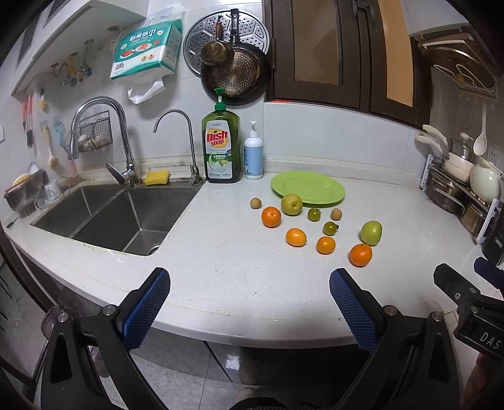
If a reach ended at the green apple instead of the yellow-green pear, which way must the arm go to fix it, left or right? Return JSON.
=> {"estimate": "left"}
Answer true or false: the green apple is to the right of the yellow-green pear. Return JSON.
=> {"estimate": "true"}
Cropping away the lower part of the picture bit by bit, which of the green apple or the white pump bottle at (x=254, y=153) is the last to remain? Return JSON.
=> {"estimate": "the white pump bottle"}
